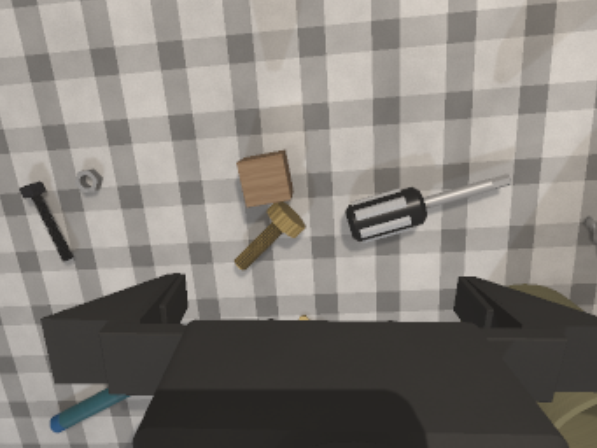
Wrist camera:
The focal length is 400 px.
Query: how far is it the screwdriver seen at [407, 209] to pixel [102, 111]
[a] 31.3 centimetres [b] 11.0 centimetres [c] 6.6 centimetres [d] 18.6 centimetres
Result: d
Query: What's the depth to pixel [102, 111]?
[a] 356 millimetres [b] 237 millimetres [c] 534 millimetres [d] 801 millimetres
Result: b
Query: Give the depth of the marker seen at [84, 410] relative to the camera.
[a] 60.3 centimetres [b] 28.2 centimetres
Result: b
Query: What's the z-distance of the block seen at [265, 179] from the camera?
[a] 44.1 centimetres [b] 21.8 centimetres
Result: b
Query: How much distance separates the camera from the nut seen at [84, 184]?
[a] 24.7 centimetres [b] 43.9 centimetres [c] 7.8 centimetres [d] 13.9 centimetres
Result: a
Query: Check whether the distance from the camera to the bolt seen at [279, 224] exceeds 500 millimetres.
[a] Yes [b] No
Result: b
